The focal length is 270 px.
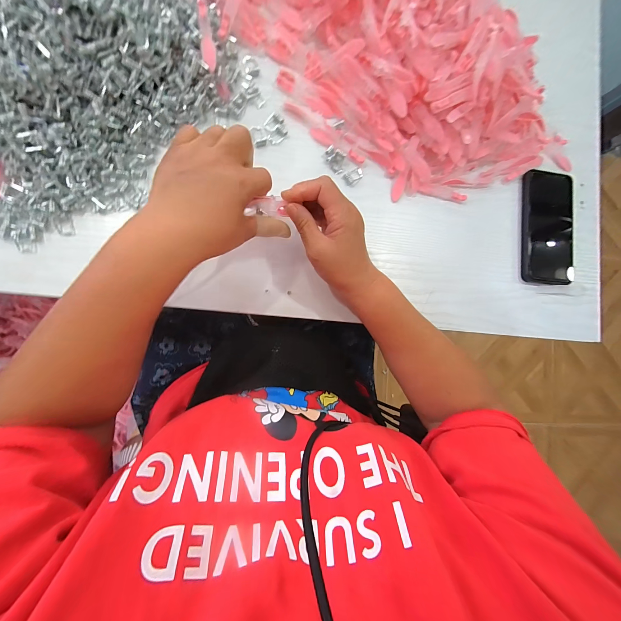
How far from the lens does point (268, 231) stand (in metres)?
0.271

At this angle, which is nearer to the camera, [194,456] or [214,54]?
[194,456]

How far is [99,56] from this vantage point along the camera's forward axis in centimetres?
25.3

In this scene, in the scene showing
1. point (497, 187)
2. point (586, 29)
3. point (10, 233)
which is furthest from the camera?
point (586, 29)

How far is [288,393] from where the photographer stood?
1.095ft

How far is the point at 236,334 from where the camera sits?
1.481ft

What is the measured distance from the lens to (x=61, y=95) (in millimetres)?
254

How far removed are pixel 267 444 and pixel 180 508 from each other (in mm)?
76

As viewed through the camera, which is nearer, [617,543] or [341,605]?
[341,605]

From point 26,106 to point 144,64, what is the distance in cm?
11.5

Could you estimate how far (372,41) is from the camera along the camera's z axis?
12.38 inches

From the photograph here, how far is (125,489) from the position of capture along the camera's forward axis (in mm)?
185

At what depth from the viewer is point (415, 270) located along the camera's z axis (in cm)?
34.9

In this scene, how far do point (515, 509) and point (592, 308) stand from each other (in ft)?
1.200

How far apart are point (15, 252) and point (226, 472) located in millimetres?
318

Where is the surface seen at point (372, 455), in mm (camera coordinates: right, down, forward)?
(53, 125, 229)

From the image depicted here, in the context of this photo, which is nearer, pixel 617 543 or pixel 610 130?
pixel 617 543

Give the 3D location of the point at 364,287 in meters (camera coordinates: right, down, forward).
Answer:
(0.054, -0.023, 0.269)

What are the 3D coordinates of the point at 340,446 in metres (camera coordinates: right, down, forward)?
(0.027, 0.122, 0.239)

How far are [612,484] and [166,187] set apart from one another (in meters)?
1.751

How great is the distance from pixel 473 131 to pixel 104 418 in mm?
530

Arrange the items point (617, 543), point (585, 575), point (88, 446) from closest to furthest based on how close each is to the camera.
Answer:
point (585, 575)
point (88, 446)
point (617, 543)

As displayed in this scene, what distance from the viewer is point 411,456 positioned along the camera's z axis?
253 mm
